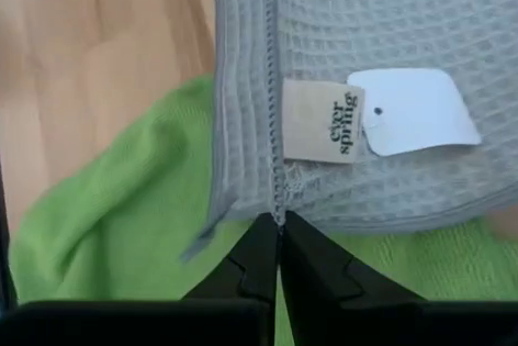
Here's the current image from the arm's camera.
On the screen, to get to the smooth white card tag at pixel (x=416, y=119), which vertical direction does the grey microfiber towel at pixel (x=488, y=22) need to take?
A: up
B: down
B: down
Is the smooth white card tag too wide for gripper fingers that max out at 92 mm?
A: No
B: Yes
A: No
